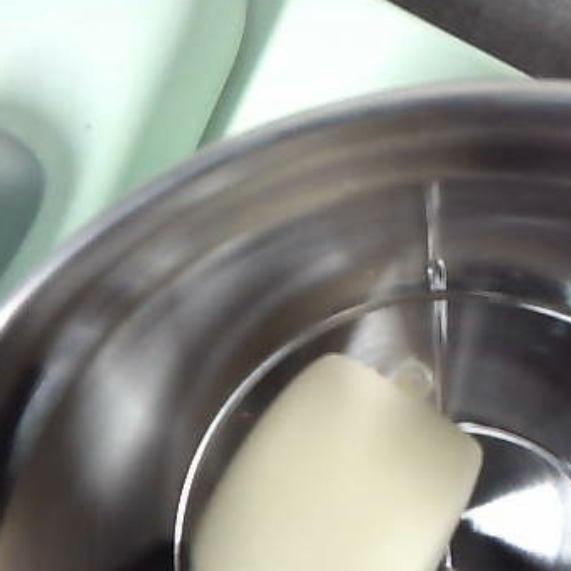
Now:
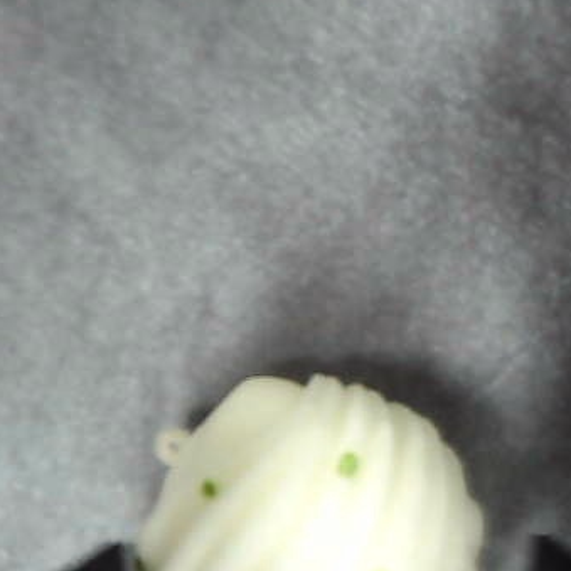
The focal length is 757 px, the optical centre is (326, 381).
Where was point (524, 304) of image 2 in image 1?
out of view
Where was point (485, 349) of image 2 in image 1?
out of view
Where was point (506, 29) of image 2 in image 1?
out of view
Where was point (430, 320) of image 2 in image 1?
out of view
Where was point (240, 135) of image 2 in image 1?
out of view
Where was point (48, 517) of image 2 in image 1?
out of view
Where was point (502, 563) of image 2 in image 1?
out of view
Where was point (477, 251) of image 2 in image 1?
out of view
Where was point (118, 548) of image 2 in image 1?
on the gripper
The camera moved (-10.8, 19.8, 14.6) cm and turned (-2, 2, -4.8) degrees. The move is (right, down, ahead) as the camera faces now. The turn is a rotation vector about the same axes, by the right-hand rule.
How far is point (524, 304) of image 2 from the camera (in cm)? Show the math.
In image 1: out of view, so can't triangulate
Depth by eye ≈ 12.4 cm
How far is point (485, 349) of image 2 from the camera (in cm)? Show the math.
In image 1: out of view, so can't triangulate
Depth by eye ≈ 12.6 cm
